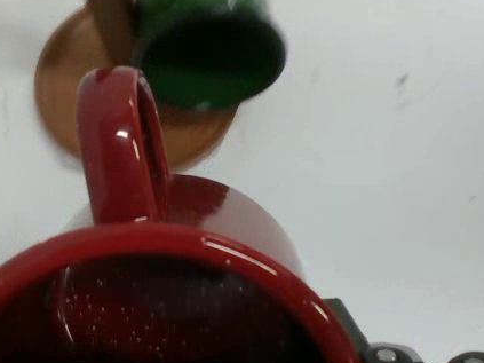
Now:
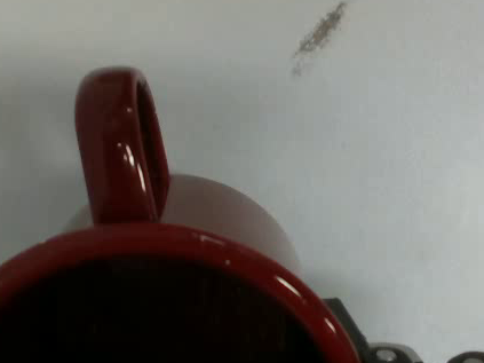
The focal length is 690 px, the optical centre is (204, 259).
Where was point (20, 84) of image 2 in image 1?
hidden
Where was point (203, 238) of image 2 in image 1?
moved
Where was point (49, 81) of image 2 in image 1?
hidden
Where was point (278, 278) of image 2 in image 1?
moved
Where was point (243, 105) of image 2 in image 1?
hidden
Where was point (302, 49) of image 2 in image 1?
hidden
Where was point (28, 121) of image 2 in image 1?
hidden
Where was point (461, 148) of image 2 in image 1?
hidden
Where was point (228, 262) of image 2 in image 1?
moved
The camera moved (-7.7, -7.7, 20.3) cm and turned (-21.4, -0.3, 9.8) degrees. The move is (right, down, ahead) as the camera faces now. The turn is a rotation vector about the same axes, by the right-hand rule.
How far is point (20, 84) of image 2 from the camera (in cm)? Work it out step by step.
In image 1: hidden, so can't triangulate
Depth by eye ≈ 24.6 cm
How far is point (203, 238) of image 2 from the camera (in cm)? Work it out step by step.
In image 1: it moved, so can't triangulate
Depth by eye ≈ 13.0 cm
